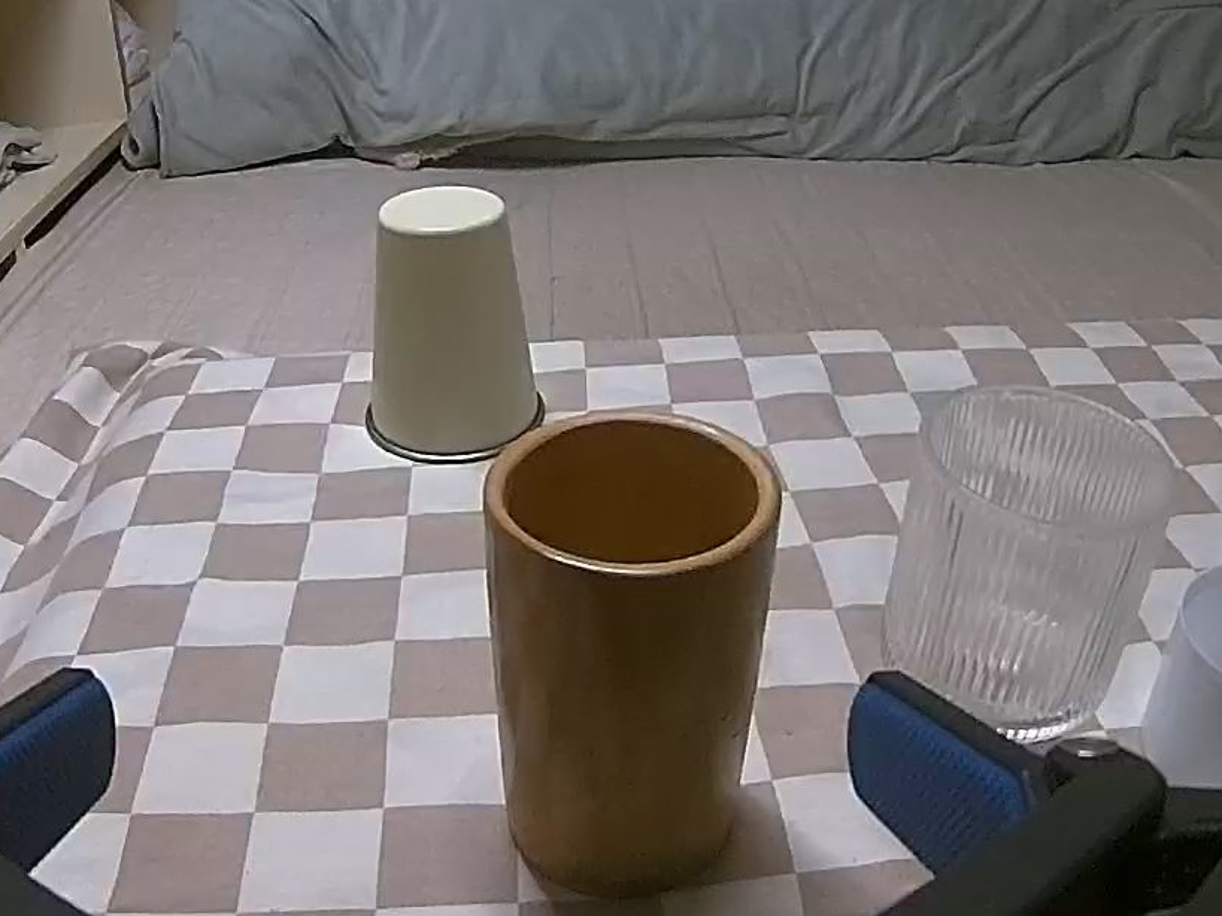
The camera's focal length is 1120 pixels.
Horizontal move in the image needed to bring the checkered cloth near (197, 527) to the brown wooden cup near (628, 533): right.
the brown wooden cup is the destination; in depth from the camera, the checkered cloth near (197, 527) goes closer
